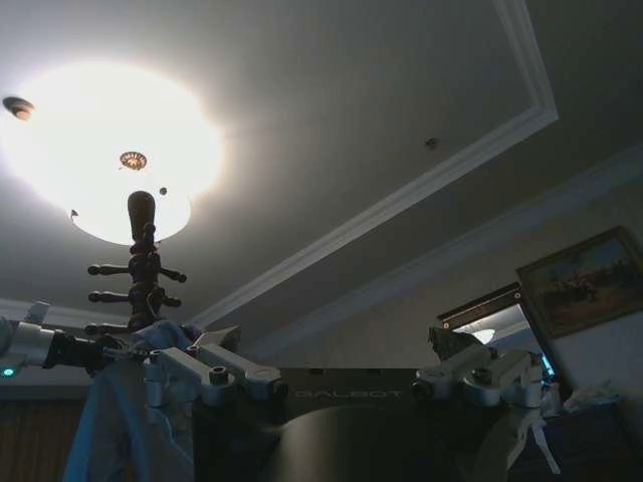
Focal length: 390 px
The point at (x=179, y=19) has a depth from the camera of 1.62 m.
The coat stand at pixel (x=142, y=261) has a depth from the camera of 1.11 m.
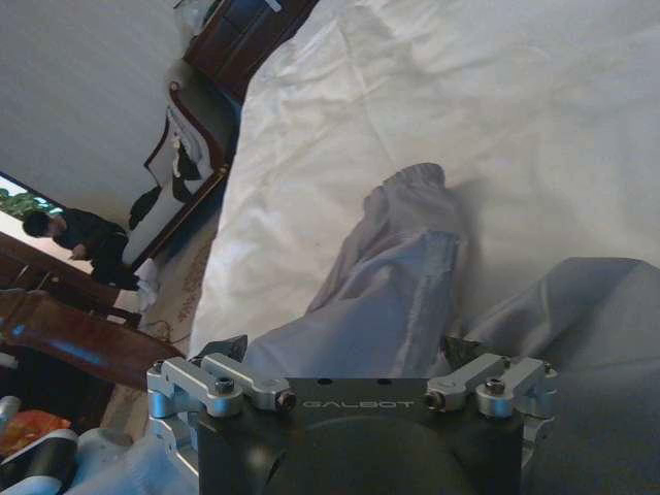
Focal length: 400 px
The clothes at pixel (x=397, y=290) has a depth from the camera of 0.24 m.
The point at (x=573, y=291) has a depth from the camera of 0.20 m.
